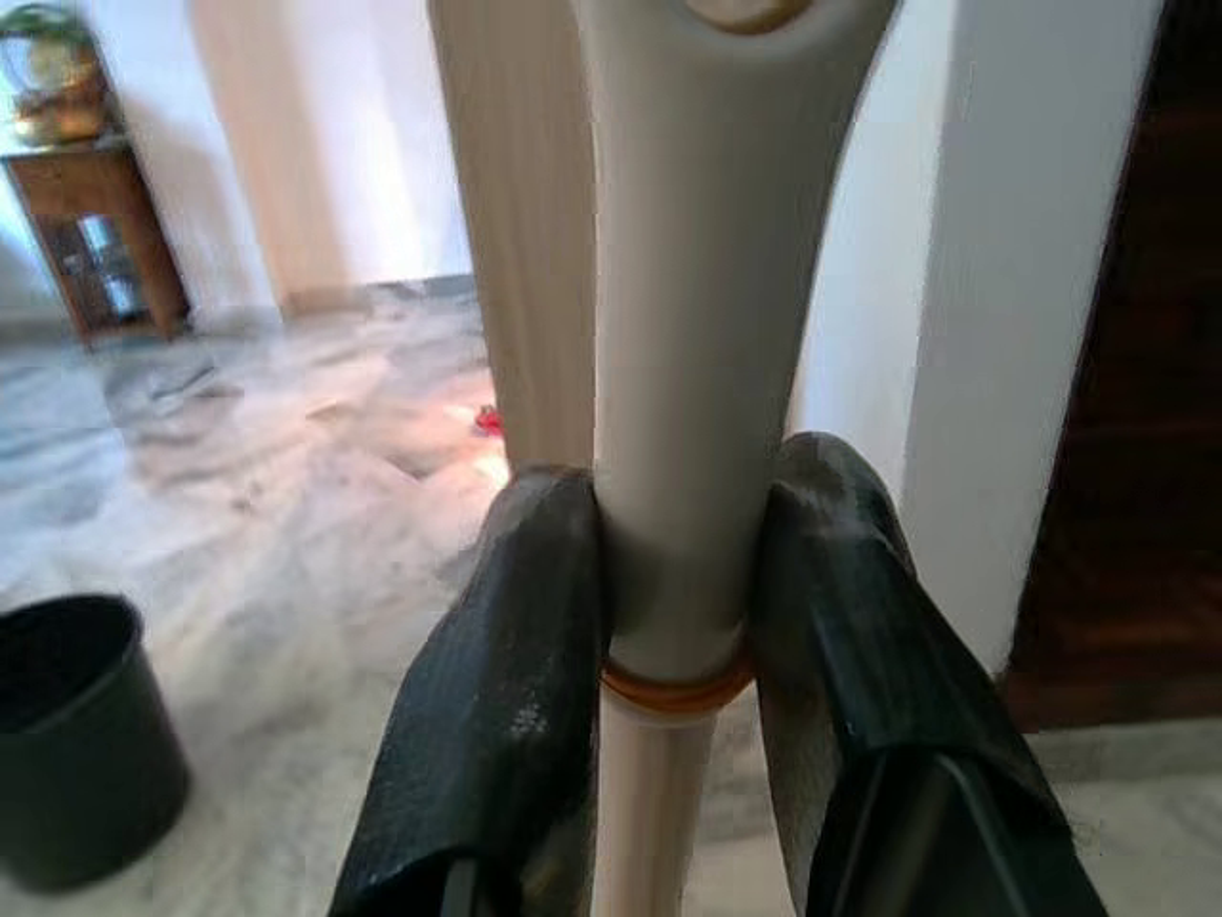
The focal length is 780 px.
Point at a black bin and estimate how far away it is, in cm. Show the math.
Position in the image: (77, 767)
Edge pixels: (95, 595), (95, 881)
Span in pixels = 881 − 595 = 286 px
Physical span ≈ 32.4 cm
Distance = focal length × physical span ÷ span in pixels = 780 × 32.4 ÷ 286 = 88.4 cm
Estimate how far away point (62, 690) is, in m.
0.989
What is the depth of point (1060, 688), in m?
0.830
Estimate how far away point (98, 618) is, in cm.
96.8
